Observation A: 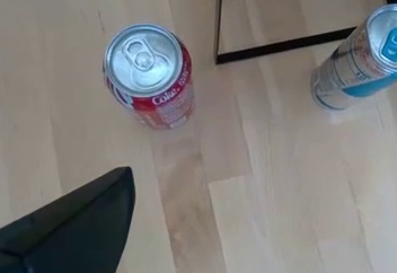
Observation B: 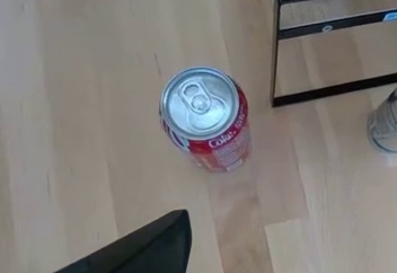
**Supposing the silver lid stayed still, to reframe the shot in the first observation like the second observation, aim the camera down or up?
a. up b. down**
a. up

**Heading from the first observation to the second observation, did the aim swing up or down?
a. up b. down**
a. up

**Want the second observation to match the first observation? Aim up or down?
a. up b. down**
b. down

